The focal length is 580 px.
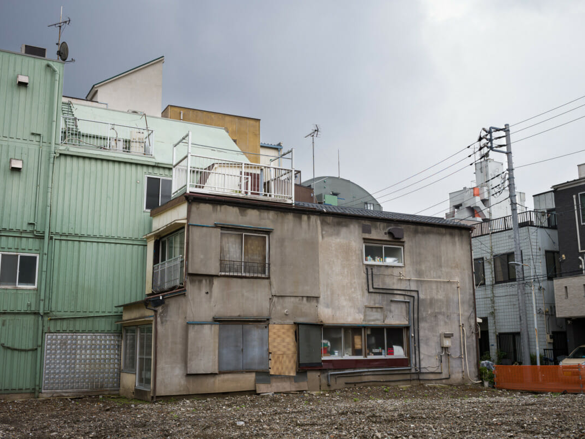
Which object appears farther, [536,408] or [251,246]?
[251,246]

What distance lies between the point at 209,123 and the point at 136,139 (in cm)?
972

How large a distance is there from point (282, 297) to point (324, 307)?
67.7 inches

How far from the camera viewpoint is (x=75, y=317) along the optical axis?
20618 mm

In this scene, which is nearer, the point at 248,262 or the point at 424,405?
the point at 424,405

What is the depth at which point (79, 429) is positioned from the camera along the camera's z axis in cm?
1242

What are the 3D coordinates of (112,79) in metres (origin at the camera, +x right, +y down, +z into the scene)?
(-9.20, -7.15, 30.02)

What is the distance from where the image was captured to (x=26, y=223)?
20343 mm

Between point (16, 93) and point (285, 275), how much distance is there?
11554mm

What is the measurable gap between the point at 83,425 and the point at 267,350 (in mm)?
7194

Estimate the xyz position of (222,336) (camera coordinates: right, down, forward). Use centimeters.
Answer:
(-220, 370, 1851)

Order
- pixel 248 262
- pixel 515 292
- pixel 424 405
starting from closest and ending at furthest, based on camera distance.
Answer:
pixel 424 405 < pixel 248 262 < pixel 515 292

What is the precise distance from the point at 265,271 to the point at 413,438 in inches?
375

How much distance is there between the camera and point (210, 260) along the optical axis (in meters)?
18.7

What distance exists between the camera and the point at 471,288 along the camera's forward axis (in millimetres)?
23820

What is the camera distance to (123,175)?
22.4 m

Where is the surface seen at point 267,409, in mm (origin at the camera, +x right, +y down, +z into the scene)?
(-679, 5116, 15785)

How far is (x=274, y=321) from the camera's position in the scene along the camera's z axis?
19.4m

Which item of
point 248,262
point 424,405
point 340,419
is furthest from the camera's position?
point 248,262

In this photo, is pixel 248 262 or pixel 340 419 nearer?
pixel 340 419

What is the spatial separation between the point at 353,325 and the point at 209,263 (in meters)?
5.83

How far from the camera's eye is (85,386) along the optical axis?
66.5 feet

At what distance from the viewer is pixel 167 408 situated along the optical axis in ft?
51.6
